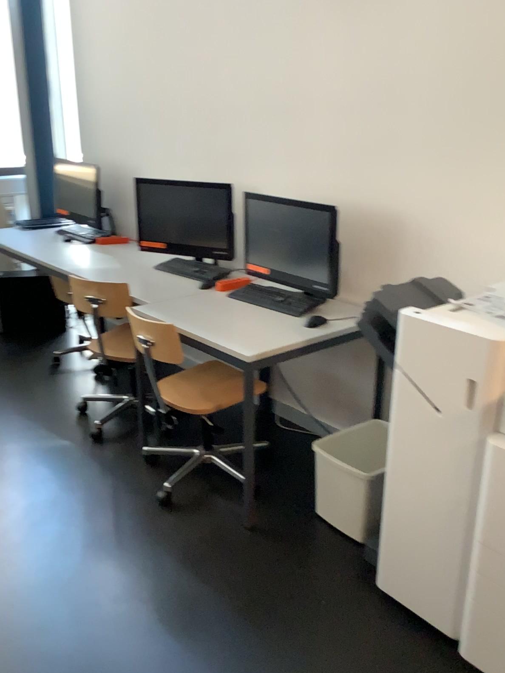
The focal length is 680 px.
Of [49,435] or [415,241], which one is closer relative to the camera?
[415,241]

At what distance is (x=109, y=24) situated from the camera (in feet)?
13.9

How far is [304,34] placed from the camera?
2957 millimetres

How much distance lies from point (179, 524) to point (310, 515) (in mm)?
526

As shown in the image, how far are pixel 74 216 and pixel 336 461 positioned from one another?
8.96 ft

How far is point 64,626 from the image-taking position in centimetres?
213

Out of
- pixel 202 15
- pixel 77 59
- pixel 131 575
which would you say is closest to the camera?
pixel 131 575

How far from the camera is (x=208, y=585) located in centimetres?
232

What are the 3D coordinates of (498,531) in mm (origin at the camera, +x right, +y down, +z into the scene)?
(651, 516, 1766)

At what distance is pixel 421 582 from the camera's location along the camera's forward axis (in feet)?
6.77

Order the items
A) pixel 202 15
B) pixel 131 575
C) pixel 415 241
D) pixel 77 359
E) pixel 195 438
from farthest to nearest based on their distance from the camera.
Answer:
pixel 77 359, pixel 202 15, pixel 195 438, pixel 415 241, pixel 131 575

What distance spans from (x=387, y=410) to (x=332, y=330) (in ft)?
1.64

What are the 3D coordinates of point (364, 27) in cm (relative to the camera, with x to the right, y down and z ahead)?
(45, -123, 269)

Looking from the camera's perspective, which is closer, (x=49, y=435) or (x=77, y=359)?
(x=49, y=435)

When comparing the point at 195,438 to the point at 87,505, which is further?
the point at 195,438

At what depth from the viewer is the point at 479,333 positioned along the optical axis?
1.76 metres

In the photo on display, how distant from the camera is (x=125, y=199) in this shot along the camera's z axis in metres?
4.42

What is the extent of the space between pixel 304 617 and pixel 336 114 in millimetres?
2014

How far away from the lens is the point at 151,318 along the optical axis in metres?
2.85

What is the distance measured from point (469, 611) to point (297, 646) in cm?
54

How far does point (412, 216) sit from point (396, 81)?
0.52 metres

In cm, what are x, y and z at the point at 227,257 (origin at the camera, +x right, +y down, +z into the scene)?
(-13, -42, 361)

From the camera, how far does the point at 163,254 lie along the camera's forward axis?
3.87 meters
